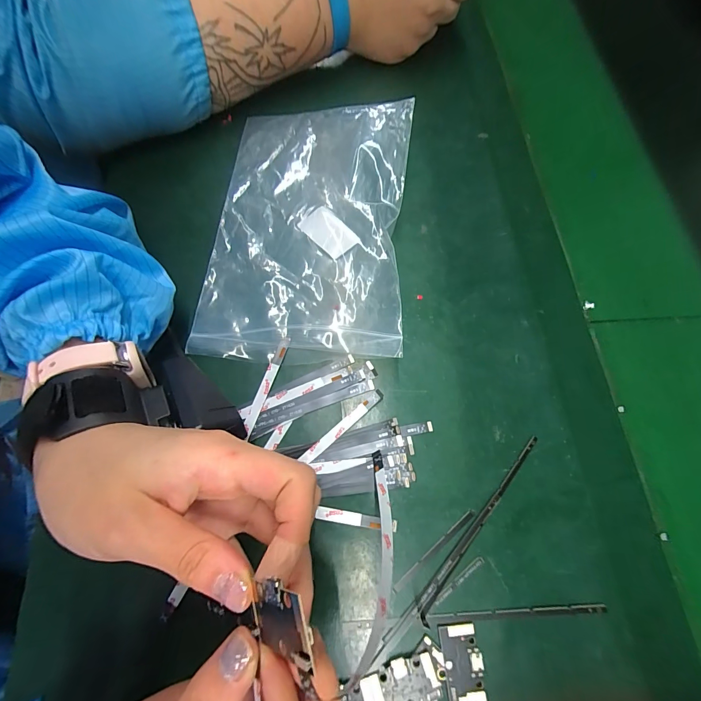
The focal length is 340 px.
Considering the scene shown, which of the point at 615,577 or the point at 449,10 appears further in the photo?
the point at 449,10

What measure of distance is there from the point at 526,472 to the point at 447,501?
5.7 cm

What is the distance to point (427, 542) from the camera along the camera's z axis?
214mm

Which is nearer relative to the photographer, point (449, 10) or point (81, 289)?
point (81, 289)

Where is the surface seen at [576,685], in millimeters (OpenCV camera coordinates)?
(130, 192, 195)

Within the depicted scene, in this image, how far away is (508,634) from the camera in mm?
199

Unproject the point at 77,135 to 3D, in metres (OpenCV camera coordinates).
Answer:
(-0.230, -0.181, 0.286)

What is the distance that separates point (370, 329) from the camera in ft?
0.73

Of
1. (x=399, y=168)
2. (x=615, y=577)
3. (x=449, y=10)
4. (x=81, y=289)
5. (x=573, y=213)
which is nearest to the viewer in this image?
(x=81, y=289)

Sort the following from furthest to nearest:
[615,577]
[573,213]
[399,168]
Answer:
[573,213] > [399,168] > [615,577]

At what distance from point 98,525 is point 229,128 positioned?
0.36 meters

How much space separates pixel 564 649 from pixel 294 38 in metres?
0.51

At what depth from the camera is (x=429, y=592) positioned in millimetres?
205

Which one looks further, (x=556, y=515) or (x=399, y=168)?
(x=399, y=168)

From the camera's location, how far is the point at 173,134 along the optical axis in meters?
0.32

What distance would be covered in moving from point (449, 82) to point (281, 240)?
10.05 inches

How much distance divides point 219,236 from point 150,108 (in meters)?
0.13

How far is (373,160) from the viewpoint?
0.922 feet

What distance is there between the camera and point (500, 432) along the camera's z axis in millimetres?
234

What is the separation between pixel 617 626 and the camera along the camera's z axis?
0.657 ft

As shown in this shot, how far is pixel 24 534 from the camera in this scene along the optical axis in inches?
11.04

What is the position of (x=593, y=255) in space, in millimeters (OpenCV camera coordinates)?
(214, -84, 299)

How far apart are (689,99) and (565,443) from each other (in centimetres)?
72.6
